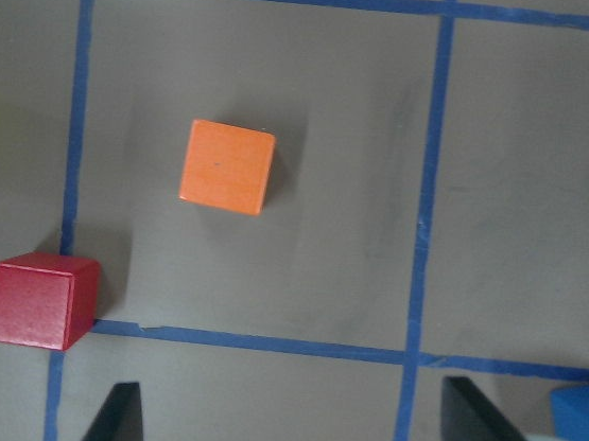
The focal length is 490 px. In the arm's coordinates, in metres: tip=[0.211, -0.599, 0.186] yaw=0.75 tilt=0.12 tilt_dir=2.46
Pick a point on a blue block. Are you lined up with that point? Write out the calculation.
Blue block: at (569, 401)
Spot straight below the gripper: (274, 297)
Error right in the picture: about 0.194 m
Error up in the picture: about -0.071 m
Picture right, in the arm's axes = (cos(yaw), sin(yaw)) = (cos(0.75), sin(0.75)) = (0.732, 0.682)
Picture up, in the arm's axes = (-sin(yaw), cos(yaw)) = (-0.682, 0.732)
Move = error right * picture right + error up * picture up = 0.194 * (0.732, 0.682) + (-0.071) * (-0.682, 0.732) = (0.190, 0.080) m
Target = tip + move = (0.211, -0.599) + (0.190, 0.080) = (0.401, -0.519) m
Distance to move = sqrt(0.190^2 + 0.080^2) = 0.206 m
Lined up (within 0.02 m)? 0.206 >= 0.02, so no
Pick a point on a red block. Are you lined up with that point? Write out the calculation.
Red block: at (45, 293)
Spot straight below the gripper: (274, 297)
Error right in the picture: about -0.139 m
Error up in the picture: about 0.013 m
Picture right, in the arm's axes = (cos(yaw), sin(yaw)) = (cos(0.75), sin(0.75)) = (0.732, 0.682)
Picture up, in the arm's axes = (-sin(yaw), cos(yaw)) = (-0.682, 0.732)
Move = error right * picture right + error up * picture up = -0.139 * (0.732, 0.682) + 0.013 * (-0.682, 0.732) = (-0.111, -0.085) m
Target = tip + move = (0.211, -0.599) + (-0.111, -0.085) = (0.100, -0.684) m
Distance to move = sqrt((-0.111)^2 + (-0.085)^2) = 0.140 m
Lined up (within 0.02 m)? 0.140 >= 0.02, so no
